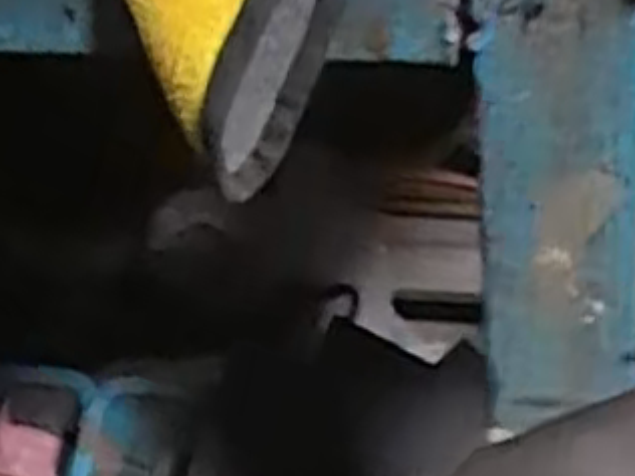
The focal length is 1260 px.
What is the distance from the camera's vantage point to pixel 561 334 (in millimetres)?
374

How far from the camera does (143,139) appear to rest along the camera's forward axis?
3.781 ft

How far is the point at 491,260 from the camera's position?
1.228 feet

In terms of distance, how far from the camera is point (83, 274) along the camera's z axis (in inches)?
51.55

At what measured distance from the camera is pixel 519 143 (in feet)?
1.148

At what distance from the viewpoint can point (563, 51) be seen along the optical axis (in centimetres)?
33.0

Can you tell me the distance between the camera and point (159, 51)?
336 millimetres

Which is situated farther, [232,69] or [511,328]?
[511,328]

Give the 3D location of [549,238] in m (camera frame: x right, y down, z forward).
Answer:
(0.066, 0.000, 0.365)

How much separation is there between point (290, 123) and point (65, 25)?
3.06 inches

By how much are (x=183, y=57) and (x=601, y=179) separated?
12.1 cm

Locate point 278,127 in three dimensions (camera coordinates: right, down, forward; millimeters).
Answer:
(-11, -30, 345)

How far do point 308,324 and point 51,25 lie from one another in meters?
0.839

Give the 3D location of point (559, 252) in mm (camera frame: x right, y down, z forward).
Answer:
(70, 4, 367)

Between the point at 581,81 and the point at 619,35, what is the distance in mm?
17

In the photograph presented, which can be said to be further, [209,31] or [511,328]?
[511,328]

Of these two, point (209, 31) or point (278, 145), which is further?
point (278, 145)

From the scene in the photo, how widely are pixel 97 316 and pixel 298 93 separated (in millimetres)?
1012

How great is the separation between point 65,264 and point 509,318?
99.9 centimetres

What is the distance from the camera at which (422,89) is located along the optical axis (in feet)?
1.185

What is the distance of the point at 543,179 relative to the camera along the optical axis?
0.356 m
